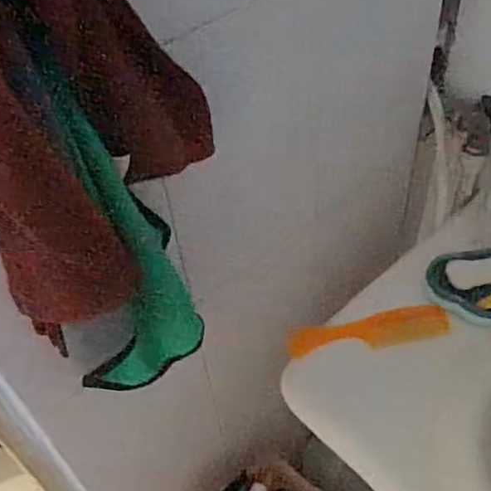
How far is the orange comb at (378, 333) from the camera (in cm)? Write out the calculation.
Opposite edges: (287, 350), (448, 315)
True size ≈ 19.6 cm
Size in pixels = √((448 − 287)² + (350 − 315)²) = 165 px
Focal length ≈ 620 px
Distance from the camera = focal length × true size / size in pixels = 620 × 19.6 / 165 = 73.6 cm
